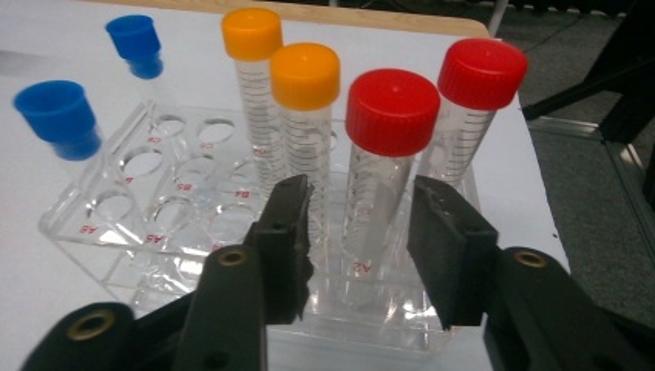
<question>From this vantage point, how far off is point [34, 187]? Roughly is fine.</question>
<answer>0.22 m</answer>
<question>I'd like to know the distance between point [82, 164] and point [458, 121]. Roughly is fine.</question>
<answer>0.11 m</answer>
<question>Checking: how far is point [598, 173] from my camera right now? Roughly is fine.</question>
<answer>1.07 m</answer>
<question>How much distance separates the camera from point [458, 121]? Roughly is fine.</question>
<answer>0.09 m</answer>
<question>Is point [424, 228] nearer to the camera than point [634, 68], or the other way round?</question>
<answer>point [424, 228]</answer>
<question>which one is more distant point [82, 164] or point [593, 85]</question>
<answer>point [593, 85]</answer>
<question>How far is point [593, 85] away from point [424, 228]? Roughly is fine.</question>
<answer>1.32 m</answer>
